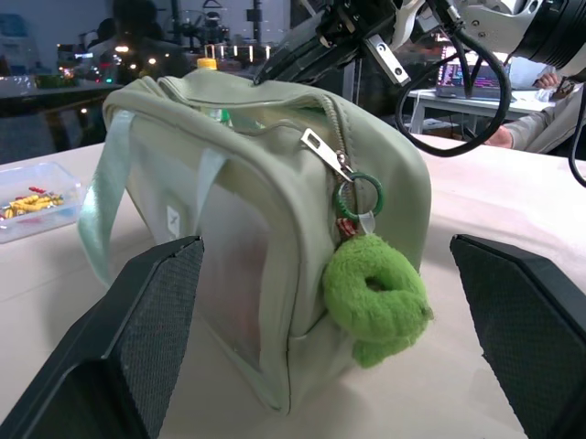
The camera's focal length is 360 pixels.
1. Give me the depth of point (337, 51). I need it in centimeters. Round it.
26 centimeters.
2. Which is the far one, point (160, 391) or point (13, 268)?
Point (13, 268).
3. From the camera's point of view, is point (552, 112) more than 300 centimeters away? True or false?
False.
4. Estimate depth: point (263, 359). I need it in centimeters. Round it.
17 centimeters.
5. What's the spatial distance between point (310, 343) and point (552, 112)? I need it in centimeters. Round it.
135 centimeters.
